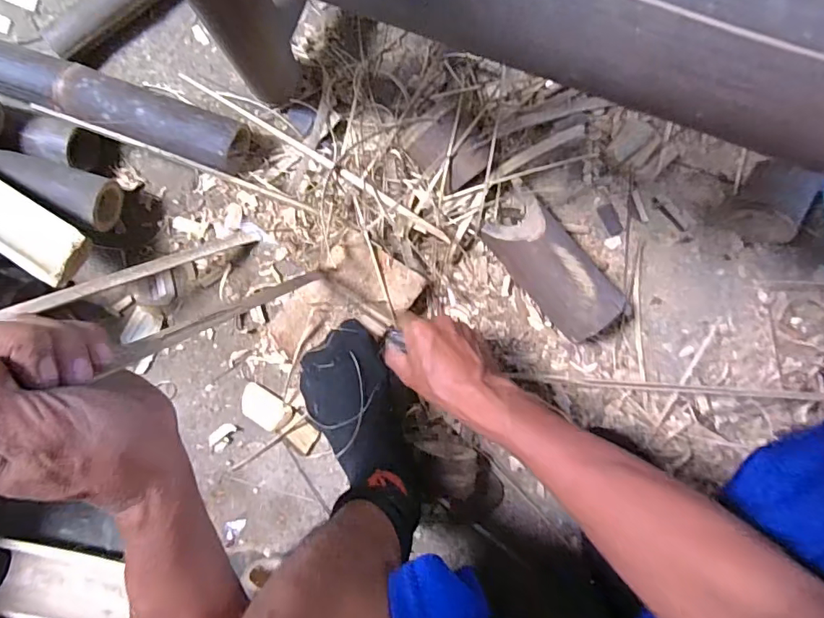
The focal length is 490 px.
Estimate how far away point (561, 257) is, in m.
0.537
